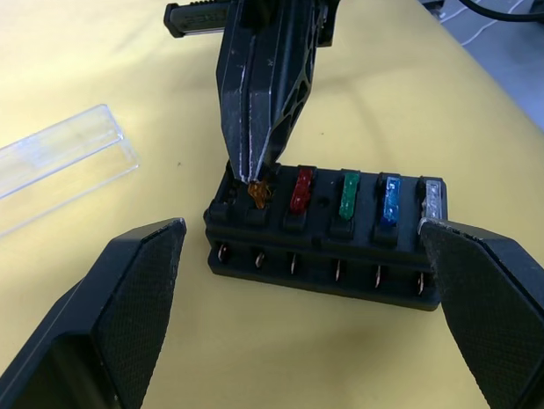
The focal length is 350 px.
d_depth(the spot at 234,283, the spot at 284,33) (cm) = 4.0
Distance (the spot at 243,273, the orange fuse at pixel 259,193) (cm) = 3.5
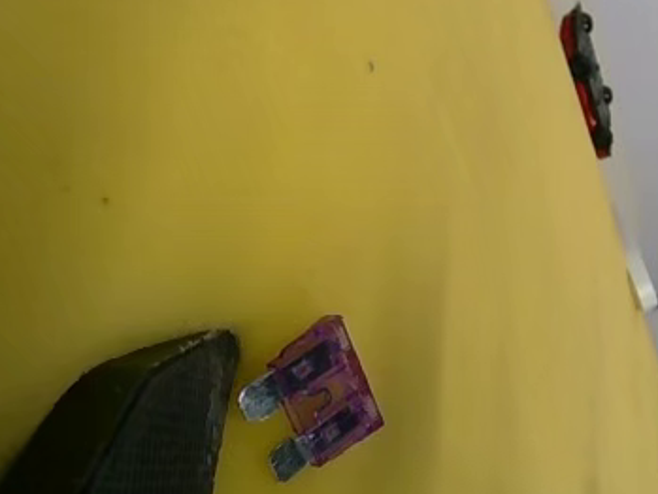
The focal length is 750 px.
Distance (the spot at 157,283, the tiny purple plastic blade fuse at pixel 315,396) (cm) = 2.7
